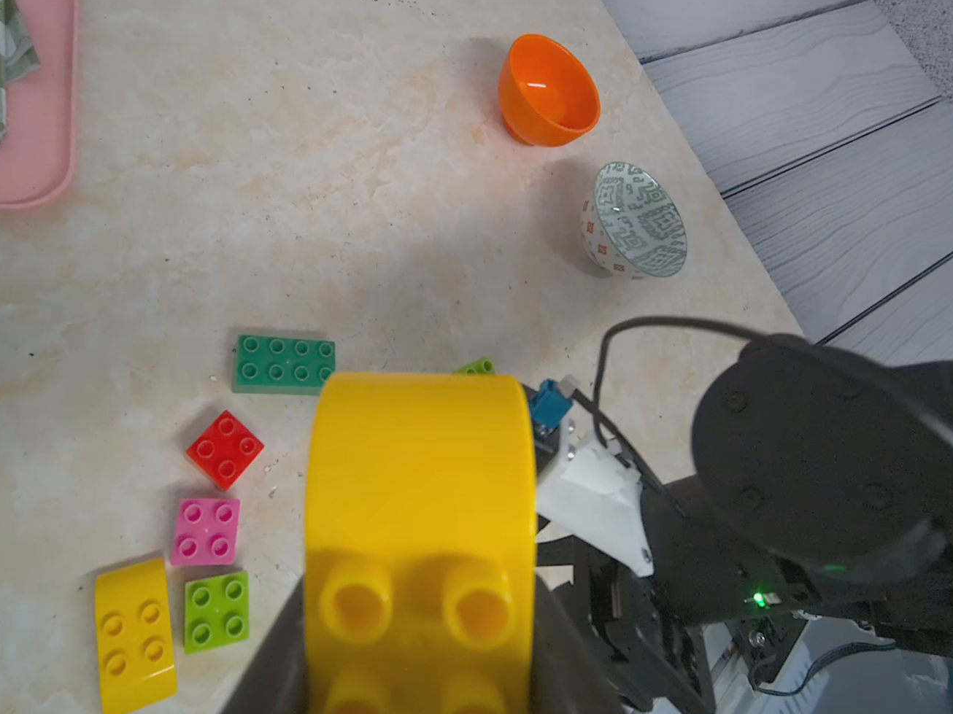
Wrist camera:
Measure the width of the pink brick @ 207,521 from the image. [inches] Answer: It's about 1.2 inches across.
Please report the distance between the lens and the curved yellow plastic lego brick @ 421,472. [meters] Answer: About 0.069 meters.
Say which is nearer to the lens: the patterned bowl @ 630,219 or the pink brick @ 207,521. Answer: Going with the pink brick.
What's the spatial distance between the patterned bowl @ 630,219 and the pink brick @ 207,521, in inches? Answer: That's roughly 18.1 inches.
